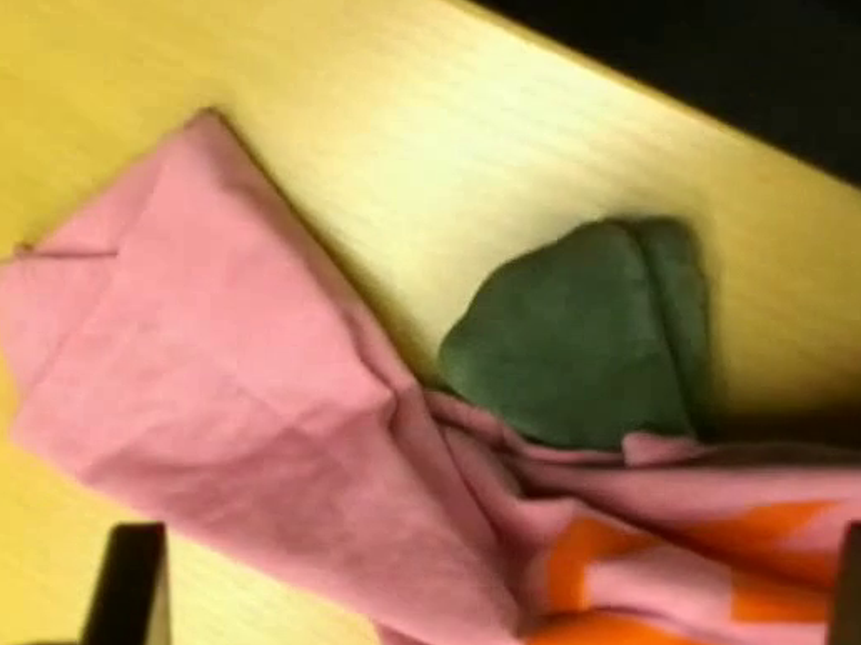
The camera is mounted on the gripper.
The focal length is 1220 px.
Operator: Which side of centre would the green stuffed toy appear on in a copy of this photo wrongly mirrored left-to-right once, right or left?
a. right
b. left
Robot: b
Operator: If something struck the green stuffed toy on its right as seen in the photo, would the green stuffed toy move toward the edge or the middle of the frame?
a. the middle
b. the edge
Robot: a
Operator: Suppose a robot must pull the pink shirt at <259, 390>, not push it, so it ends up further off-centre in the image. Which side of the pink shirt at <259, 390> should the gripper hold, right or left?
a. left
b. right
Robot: a
